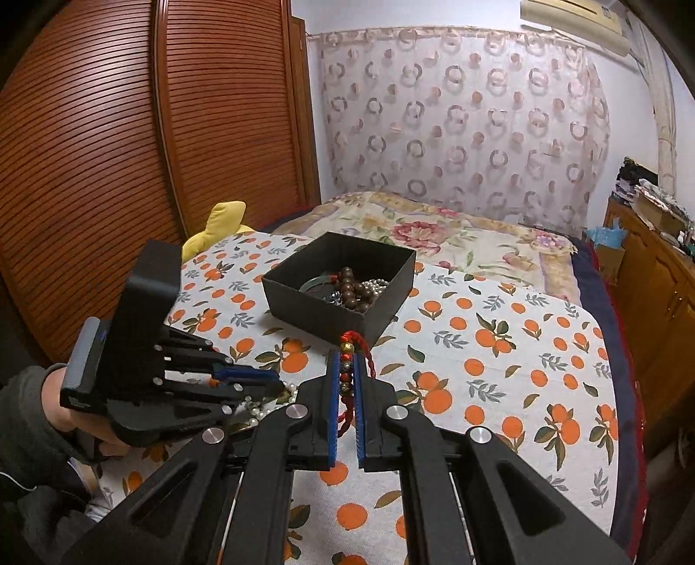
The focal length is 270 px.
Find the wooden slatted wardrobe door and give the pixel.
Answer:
(130, 152)

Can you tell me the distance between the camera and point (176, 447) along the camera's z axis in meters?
0.175

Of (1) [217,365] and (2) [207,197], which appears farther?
(2) [207,197]

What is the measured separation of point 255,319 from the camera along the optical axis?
0.312 m

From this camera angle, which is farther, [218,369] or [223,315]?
[223,315]

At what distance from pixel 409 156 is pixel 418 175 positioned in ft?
0.561

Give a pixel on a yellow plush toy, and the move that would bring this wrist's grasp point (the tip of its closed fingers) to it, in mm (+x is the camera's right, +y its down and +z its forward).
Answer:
(217, 226), offset (-345, -215, 512)

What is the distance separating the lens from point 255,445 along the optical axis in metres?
0.064

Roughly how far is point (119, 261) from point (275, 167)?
821 mm

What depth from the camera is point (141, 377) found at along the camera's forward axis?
0.360 ft

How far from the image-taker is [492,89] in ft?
4.106

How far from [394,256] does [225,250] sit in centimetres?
34.0

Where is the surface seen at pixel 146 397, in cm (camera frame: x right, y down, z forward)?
(-12.0, 6.2, 11.9)

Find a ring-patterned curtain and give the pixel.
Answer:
(469,126)

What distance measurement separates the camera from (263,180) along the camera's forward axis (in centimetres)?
111.6

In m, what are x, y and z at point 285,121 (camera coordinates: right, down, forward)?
(-0.300, -0.854, 1.110)

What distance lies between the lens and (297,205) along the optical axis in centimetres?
138.1

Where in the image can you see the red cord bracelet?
(347, 378)

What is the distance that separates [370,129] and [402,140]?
284 millimetres

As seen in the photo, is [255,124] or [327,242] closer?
[327,242]

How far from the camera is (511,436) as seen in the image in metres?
0.168
